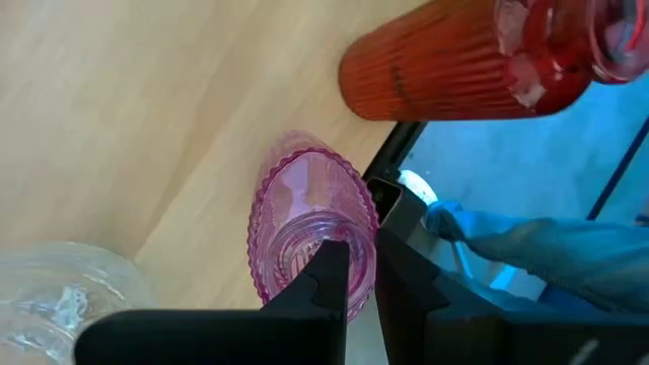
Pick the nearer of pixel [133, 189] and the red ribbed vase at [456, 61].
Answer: the red ribbed vase at [456, 61]
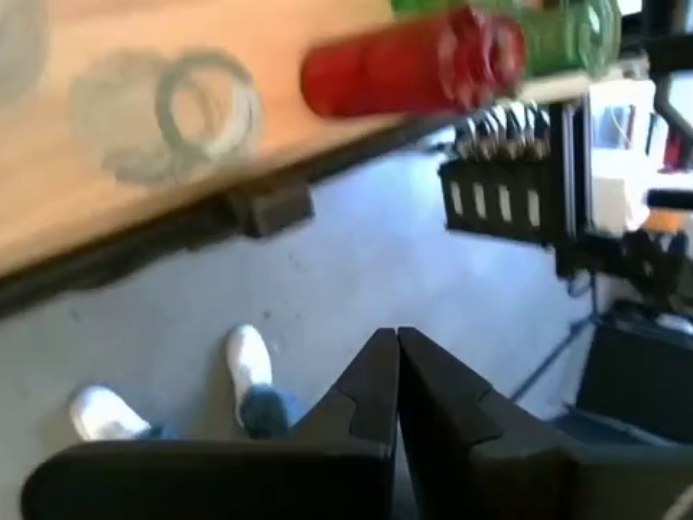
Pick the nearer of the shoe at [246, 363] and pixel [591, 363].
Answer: the shoe at [246, 363]
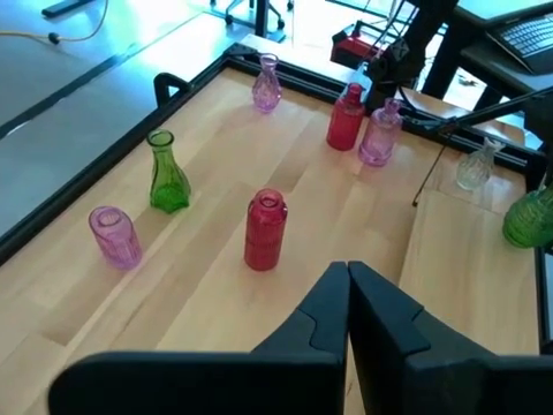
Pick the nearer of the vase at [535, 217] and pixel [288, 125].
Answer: the vase at [535, 217]
